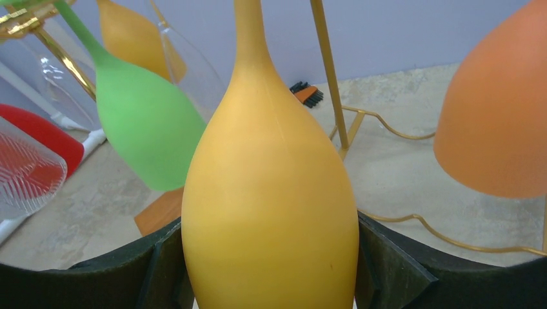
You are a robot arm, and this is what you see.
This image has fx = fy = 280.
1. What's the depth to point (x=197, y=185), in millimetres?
I'd say 93 mm.
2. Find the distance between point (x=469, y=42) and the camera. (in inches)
Estimated at 19.1 in.
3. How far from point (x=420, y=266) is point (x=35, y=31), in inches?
Roughly 13.0 in.
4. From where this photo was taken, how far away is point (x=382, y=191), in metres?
Its depth is about 0.395 m.
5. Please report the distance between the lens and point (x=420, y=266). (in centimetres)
7.0 cm.
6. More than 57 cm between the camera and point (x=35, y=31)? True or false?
False.
